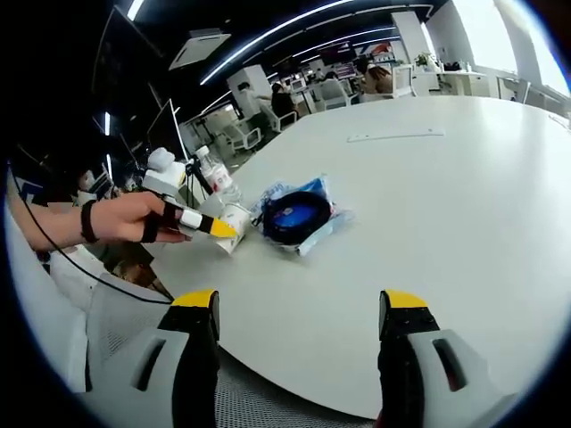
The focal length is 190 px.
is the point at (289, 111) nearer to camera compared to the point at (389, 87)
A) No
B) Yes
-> A
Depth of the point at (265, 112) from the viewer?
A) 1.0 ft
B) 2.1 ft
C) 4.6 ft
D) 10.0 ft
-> D
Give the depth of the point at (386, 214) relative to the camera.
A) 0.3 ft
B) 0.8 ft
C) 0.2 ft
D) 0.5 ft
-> B
